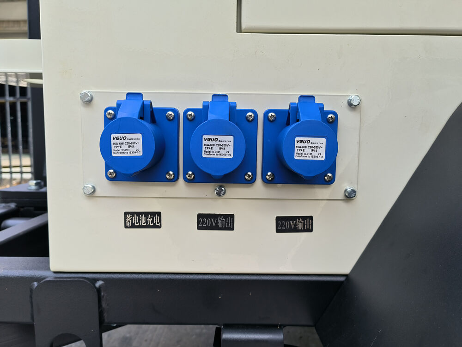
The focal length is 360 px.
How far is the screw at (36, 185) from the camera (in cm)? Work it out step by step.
Opposite edges: (28, 184), (43, 184)
Real size ≈ 2.9 cm
Size in pixels = 43 - 28 = 15 px
Depth = focal length * real size / size in pixels = 360 * 2.9 / 15 = 69.6 cm
